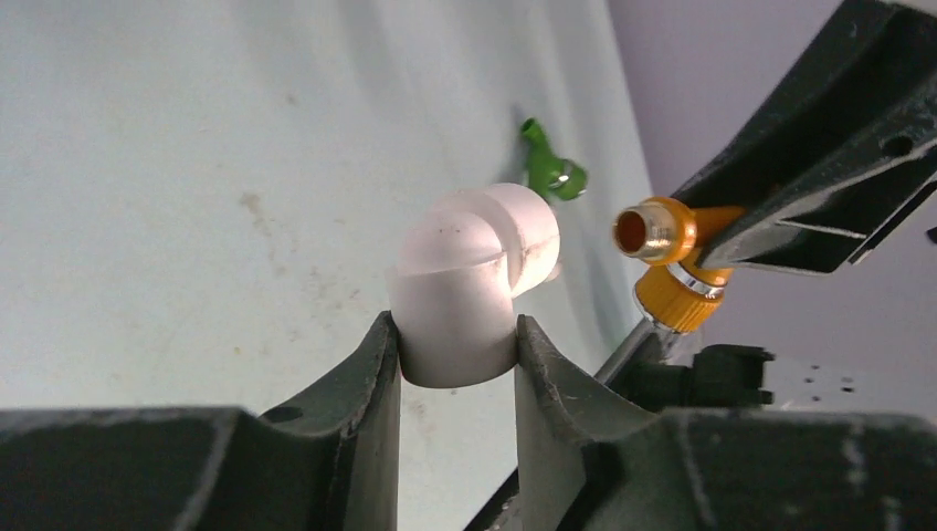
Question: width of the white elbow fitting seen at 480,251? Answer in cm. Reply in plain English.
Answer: About 3.2 centimeters.

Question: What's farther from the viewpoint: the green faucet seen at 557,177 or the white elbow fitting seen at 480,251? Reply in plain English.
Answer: It's the green faucet.

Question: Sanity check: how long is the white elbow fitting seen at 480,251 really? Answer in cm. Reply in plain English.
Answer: It comes to about 6.3 centimeters.

